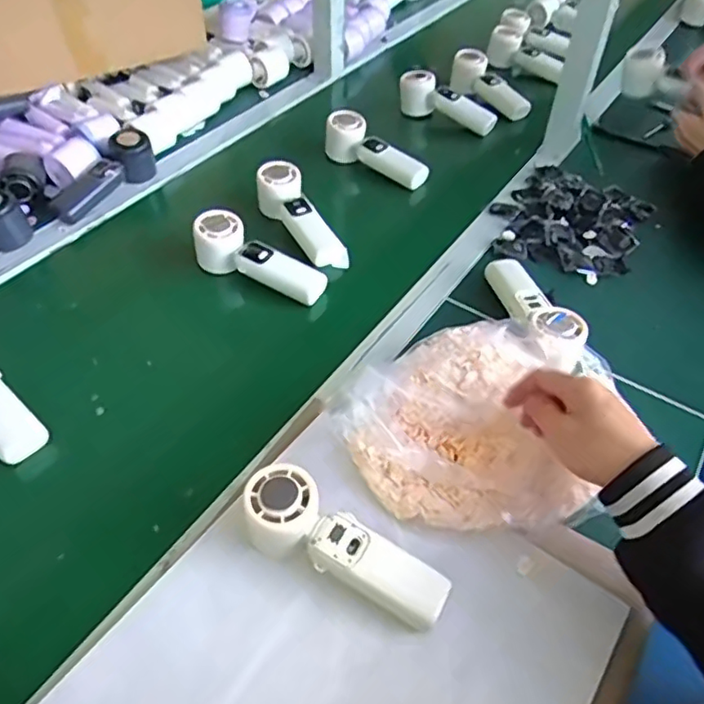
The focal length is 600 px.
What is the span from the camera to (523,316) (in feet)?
2.049

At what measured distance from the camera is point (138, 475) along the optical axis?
1.781 ft

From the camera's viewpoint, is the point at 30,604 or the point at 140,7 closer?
the point at 30,604

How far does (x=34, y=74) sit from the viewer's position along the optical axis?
0.879 m

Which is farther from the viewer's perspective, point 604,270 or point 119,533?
point 604,270

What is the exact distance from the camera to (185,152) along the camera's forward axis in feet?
2.866

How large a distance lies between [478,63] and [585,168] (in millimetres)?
296

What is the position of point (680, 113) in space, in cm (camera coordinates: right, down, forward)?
(49.2, -35.6, 89.4)

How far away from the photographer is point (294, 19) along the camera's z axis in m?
1.164

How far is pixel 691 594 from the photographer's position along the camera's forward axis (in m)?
0.386

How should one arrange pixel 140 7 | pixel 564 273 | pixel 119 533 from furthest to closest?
1. pixel 140 7
2. pixel 564 273
3. pixel 119 533

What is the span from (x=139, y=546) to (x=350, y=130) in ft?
2.055

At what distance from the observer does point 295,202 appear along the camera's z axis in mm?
758

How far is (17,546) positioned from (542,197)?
731 millimetres

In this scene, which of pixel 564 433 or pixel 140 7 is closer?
pixel 564 433

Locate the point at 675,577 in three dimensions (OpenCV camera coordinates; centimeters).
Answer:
(21.3, 14.9, 39.3)

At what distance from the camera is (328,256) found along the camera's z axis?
72.8 centimetres

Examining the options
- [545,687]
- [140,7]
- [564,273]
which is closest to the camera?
[545,687]

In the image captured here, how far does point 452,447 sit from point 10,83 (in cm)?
80.1

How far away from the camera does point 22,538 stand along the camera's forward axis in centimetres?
49.4

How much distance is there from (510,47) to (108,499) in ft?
3.353

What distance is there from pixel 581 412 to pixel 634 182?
0.535 meters

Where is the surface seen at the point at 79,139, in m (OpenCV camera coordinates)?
(-0.373, -0.291, 0.818)
